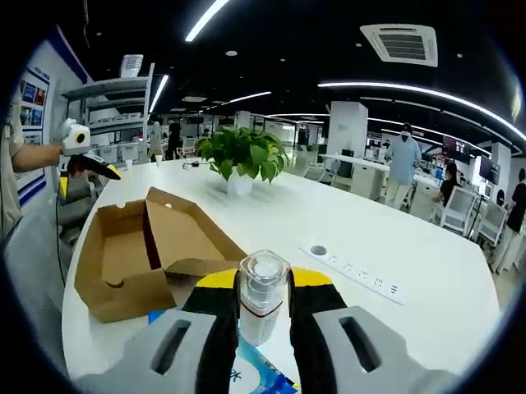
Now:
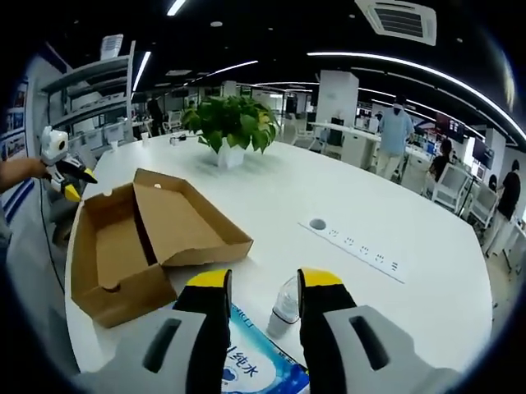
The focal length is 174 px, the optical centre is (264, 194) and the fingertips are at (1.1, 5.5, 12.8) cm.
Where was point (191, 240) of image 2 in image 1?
[194, 253]
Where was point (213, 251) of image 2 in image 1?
[213, 264]
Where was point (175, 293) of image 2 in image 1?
[173, 298]
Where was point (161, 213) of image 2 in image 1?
[170, 229]
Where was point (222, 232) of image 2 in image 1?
[223, 250]
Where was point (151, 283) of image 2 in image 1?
[153, 285]
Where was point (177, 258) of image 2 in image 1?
[179, 265]
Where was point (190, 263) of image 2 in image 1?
[190, 272]
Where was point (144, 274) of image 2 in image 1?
[147, 276]
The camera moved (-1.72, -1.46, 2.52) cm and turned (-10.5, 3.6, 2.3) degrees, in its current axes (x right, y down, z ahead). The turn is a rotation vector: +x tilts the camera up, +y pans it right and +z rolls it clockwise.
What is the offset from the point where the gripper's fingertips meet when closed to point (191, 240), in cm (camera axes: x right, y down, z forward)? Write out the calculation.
Same point in image 1: (194, 253)
Lens distortion: too large to triangulate
Depth ≈ 26.0 cm
Right of the camera ≈ -12.0 cm
Down from the camera ≈ 7.7 cm
From the fingertips = (right, down, depth) - fingertips = (-12.0, 7.7, 26.0) - (1.1, 5.5, 12.8) = (-13.1, 2.2, 13.2) cm
Is that point where the fingertips would close? no
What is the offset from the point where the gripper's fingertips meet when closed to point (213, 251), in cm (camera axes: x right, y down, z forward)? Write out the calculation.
Same point in image 1: (213, 264)
Lens distortion: too large to triangulate
Depth ≈ 21.7 cm
Right of the camera ≈ -6.8 cm
Down from the camera ≈ 7.7 cm
From the fingertips = (right, down, depth) - fingertips = (-6.8, 7.7, 21.7) - (1.1, 5.5, 12.8) = (-7.9, 2.2, 8.9) cm
Is that point where the fingertips would close? no
